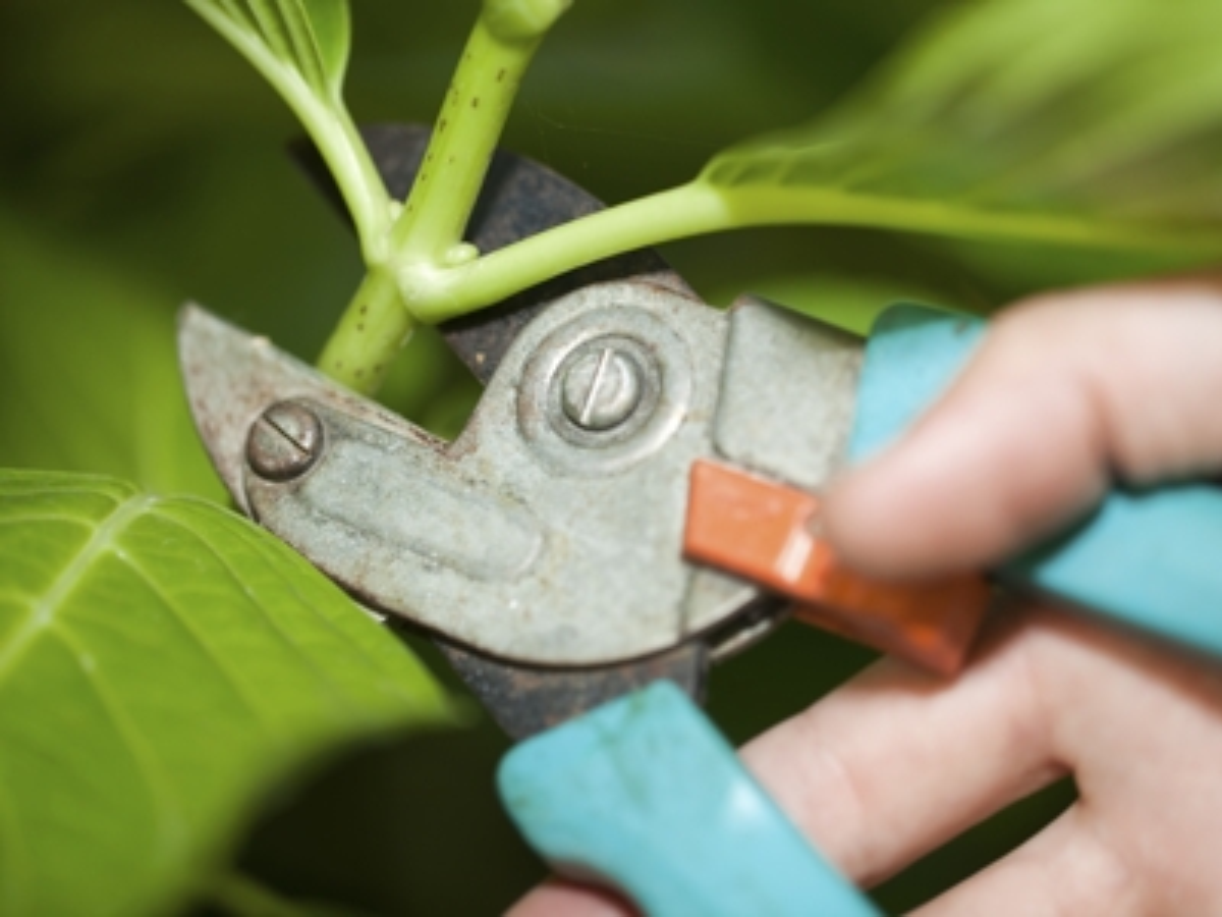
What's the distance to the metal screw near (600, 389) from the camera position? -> Close to 19.5 centimeters.
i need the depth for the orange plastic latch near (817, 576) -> The depth is 18.2 centimeters.
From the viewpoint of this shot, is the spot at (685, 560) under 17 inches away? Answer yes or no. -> yes
